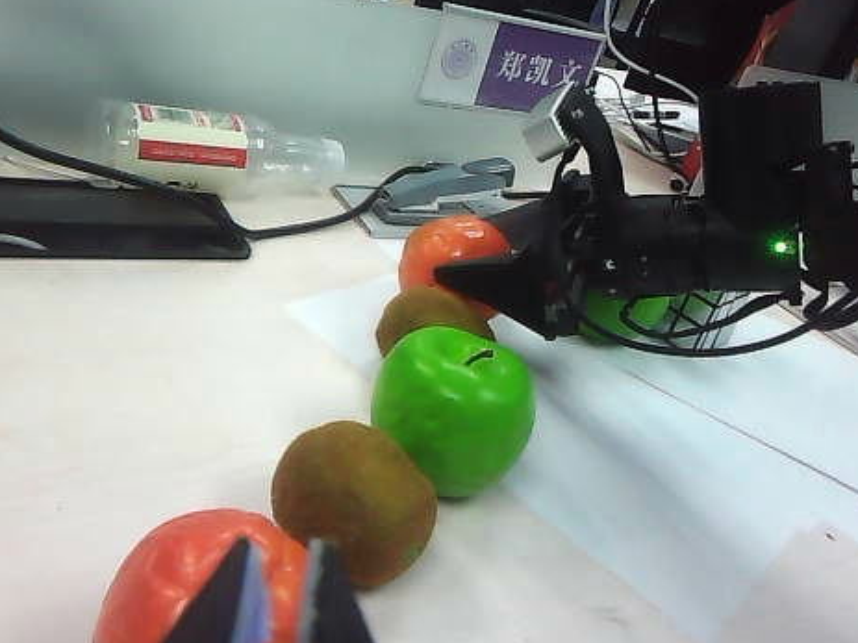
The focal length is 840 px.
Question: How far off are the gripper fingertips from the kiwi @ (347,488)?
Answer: Approx. 0.255 metres.

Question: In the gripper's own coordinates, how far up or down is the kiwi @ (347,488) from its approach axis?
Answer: Down 0.181 metres.

